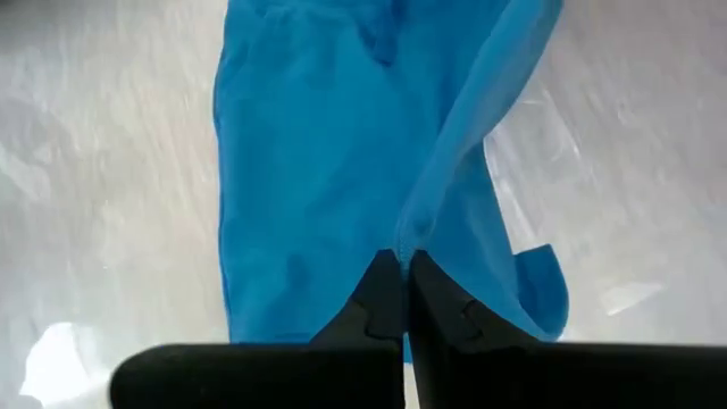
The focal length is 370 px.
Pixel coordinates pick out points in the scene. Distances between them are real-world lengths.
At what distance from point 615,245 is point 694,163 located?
7.2 cm

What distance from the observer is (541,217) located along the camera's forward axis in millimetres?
234

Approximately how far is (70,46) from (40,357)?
0.23 metres

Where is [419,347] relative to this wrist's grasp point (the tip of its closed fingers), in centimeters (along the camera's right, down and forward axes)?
(0.2, 1.3, -2.7)

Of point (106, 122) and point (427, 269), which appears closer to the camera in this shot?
point (427, 269)

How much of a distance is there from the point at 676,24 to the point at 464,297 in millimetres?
278

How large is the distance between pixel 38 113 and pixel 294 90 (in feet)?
0.66

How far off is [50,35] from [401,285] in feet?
1.15

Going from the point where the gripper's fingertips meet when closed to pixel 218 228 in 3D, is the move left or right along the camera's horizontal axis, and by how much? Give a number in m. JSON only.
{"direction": "left", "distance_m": 0.105}

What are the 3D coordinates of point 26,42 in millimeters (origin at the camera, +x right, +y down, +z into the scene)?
(-258, -125, 279)

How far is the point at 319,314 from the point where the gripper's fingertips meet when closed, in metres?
0.12

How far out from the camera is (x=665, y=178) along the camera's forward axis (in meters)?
0.23

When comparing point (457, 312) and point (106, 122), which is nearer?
point (457, 312)

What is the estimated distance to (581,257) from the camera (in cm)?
22.9

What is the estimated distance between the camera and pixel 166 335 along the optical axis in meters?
0.24

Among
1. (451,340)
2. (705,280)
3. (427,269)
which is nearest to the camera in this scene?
(451,340)

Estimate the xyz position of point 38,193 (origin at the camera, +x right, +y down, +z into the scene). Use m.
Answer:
(-0.237, -0.009, 0.264)

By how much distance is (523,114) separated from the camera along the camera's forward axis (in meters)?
0.24

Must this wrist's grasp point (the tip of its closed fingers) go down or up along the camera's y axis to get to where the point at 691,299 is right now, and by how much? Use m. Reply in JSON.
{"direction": "down", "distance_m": 0.037}

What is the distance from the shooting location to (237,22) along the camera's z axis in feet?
0.82

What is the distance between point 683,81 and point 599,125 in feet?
0.19

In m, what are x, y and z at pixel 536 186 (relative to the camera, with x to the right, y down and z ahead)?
(0.110, -0.012, 0.236)

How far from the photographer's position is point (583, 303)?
0.737 ft

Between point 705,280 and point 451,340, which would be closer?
point 451,340

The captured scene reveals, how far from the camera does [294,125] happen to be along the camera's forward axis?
0.24 metres

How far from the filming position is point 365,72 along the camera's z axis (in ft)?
0.77

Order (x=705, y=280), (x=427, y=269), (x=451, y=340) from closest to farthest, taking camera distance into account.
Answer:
1. (x=451, y=340)
2. (x=427, y=269)
3. (x=705, y=280)
